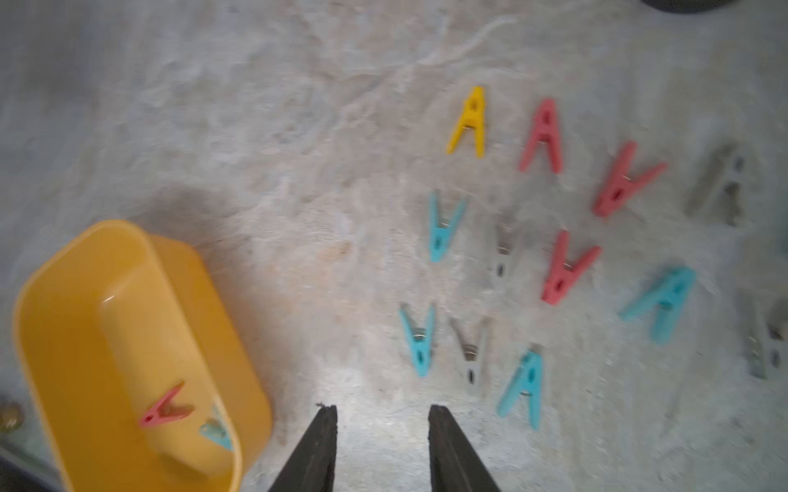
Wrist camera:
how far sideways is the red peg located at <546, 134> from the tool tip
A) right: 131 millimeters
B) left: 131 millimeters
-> A
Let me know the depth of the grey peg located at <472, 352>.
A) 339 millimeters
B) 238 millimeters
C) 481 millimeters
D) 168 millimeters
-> B
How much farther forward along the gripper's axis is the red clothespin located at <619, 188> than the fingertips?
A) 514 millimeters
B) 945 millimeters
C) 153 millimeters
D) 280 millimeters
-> C
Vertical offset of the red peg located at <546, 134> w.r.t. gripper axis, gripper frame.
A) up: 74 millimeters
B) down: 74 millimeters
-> A
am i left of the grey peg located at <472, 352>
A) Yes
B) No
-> A
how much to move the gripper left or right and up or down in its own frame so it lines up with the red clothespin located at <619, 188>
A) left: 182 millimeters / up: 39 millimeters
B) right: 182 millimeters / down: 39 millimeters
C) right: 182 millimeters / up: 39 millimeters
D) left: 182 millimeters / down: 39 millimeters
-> C
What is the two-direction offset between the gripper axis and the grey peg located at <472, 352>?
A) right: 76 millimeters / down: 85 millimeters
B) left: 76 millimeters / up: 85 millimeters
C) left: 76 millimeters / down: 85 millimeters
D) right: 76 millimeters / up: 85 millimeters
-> A
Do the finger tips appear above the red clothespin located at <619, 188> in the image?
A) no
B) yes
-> A
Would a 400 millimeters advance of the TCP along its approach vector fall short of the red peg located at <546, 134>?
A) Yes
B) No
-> B
